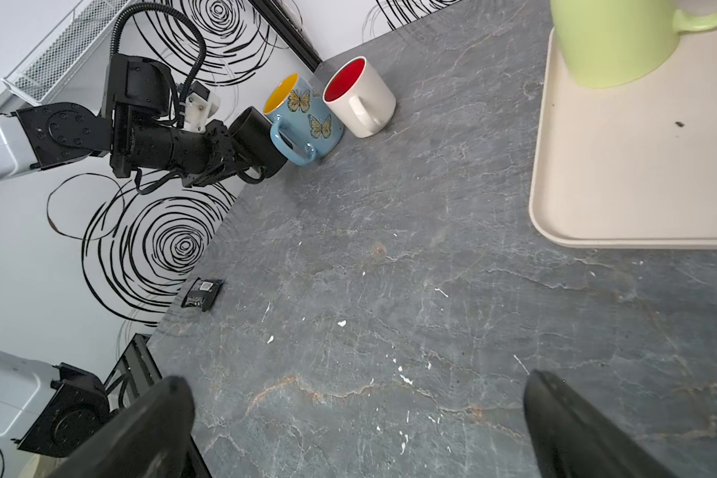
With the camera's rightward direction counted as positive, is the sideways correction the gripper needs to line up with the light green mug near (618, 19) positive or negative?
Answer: positive
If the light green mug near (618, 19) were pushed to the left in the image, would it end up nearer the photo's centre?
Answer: yes
